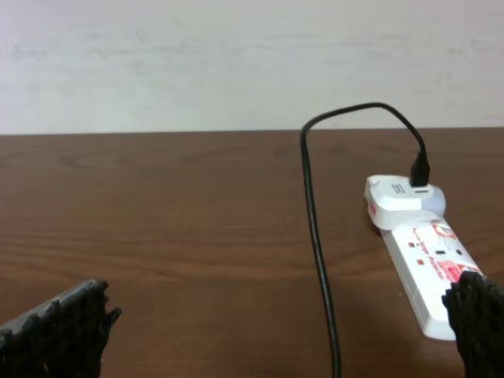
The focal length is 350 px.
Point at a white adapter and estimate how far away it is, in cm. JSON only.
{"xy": [430, 258], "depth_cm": 30.2}
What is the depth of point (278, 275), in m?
0.322
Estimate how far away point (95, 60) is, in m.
0.557
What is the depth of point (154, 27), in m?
0.532
